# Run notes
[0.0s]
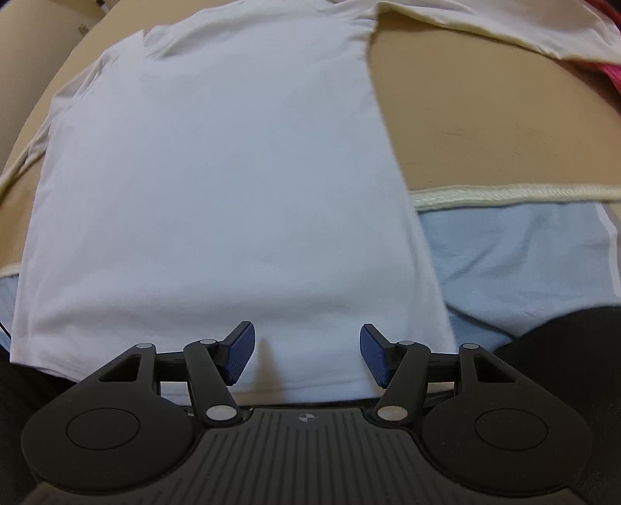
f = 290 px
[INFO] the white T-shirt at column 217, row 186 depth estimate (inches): 8.5
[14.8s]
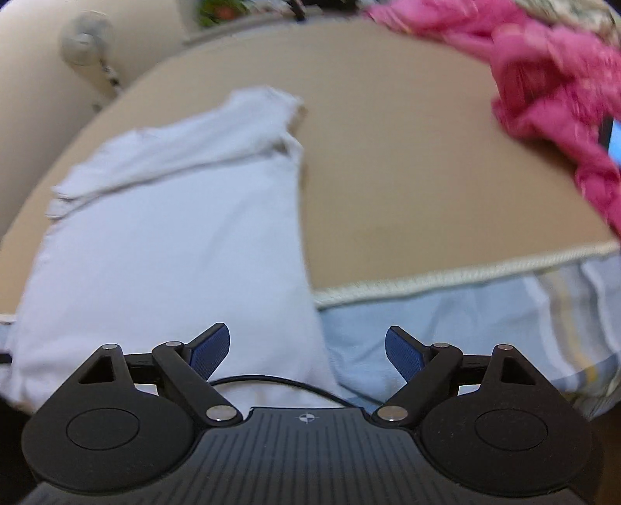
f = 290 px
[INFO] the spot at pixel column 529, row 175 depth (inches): 11.7
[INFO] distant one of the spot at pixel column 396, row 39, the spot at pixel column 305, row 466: spot at pixel column 396, row 39
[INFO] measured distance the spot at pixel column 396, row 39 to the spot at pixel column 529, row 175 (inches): 33.4
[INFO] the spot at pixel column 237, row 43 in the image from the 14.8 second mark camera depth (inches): 42.1
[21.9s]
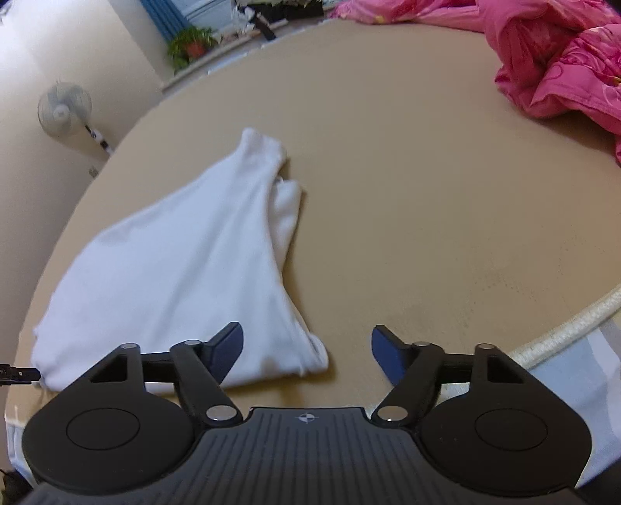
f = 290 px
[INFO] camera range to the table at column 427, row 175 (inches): 10.0
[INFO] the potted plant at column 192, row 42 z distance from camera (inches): 66.7
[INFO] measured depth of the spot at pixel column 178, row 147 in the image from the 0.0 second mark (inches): 9.3
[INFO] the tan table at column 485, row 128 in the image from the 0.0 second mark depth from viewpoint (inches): 7.9
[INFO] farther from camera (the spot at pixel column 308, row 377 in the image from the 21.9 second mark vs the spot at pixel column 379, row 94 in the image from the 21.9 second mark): spot at pixel column 379, row 94 in the image from the 21.9 second mark
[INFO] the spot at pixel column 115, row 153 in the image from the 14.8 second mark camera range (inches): 18.5
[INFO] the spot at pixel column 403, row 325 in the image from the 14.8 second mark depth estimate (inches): 8.4
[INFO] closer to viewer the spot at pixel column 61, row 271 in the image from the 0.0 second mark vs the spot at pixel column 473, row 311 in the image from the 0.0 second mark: spot at pixel column 473, row 311 in the image from the 0.0 second mark
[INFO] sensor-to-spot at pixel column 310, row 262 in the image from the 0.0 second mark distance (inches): 7.4
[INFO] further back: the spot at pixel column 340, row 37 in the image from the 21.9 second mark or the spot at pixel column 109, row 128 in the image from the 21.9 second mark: spot at pixel column 109, row 128 in the image from the 21.9 second mark
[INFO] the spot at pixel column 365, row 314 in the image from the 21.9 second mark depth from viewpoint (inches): 7.8
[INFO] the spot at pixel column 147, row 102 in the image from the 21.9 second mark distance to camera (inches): 66.7
